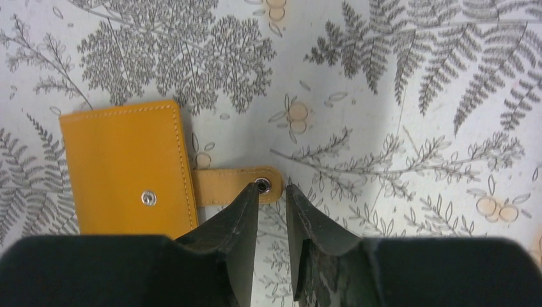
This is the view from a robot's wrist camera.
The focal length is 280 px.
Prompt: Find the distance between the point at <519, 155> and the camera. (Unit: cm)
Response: I'd say 13.1 centimetres.

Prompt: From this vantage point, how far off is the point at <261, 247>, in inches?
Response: Close to 6.3 inches.

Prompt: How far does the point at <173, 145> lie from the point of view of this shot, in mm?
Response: 148 millimetres, roughly.

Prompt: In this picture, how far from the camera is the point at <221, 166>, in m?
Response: The camera is 0.159 metres from the point at <221, 166>.

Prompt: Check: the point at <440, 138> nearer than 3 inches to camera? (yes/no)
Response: no

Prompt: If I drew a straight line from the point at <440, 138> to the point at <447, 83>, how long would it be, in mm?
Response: About 27 millimetres.

